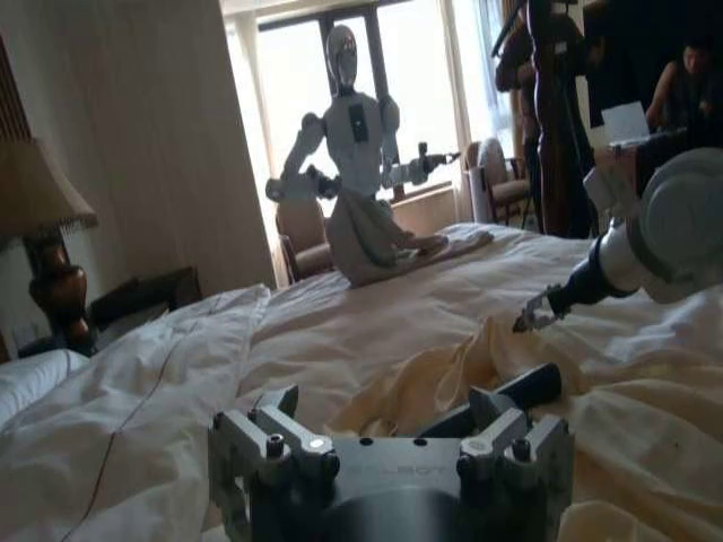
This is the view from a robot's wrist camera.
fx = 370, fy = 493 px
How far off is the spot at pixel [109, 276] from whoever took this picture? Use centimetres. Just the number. 266
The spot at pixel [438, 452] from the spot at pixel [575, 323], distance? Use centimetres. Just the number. 66
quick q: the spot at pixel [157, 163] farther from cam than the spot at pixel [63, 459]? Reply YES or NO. YES.
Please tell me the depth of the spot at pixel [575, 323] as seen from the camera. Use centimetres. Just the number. 68
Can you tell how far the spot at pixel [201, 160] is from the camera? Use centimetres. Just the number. 316
